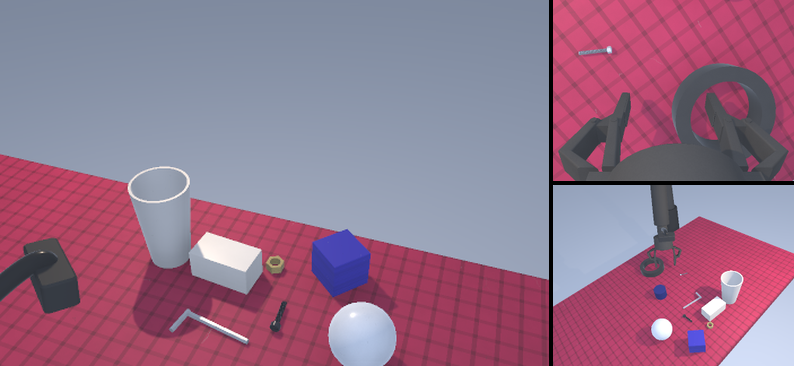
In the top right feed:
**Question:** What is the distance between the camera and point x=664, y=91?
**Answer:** 203 millimetres.

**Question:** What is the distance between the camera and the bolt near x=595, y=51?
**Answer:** 174 millimetres.

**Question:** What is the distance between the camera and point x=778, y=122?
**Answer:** 239 millimetres.

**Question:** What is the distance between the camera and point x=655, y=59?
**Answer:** 192 millimetres.

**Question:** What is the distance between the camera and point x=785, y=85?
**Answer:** 227 millimetres.

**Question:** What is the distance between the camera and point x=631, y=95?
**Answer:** 198 millimetres.

